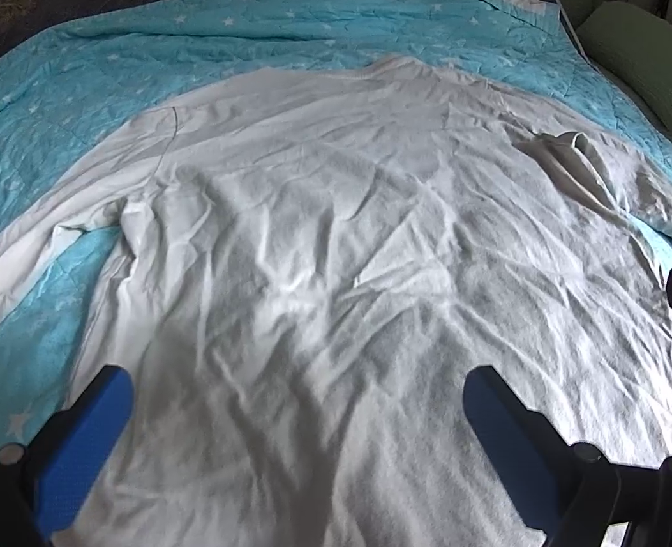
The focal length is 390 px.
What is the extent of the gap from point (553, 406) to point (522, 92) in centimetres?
36.8

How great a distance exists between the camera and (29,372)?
19.1 cm

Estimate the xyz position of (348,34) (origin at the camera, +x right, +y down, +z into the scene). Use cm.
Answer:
(3.4, -46.7, 67.1)

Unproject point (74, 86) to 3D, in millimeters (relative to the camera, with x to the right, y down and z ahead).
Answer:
(-558, -406, 641)

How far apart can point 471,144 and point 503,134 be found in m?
0.047

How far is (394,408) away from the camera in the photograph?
182 millimetres

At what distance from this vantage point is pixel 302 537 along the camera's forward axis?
0.470 feet

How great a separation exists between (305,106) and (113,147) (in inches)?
8.03

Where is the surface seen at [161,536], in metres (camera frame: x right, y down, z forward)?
(-0.077, 0.124, 0.139)

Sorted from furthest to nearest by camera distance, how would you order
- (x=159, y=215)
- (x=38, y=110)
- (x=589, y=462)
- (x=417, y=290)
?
(x=38, y=110) → (x=159, y=215) → (x=417, y=290) → (x=589, y=462)

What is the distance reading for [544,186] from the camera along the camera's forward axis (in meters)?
0.289

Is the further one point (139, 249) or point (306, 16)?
point (306, 16)

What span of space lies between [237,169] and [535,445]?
0.289 meters

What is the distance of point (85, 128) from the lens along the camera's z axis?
407 mm

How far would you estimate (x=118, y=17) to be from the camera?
691 mm

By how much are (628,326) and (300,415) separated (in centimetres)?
21.5

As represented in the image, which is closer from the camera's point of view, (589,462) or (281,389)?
(589,462)

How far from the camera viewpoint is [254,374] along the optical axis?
0.192 metres

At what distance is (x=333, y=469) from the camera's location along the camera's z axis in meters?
0.161

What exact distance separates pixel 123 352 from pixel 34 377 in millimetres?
74

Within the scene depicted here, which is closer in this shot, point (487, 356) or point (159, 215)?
point (487, 356)

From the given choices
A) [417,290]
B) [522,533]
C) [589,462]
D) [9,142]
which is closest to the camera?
[589,462]

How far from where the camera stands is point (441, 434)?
17.2 centimetres
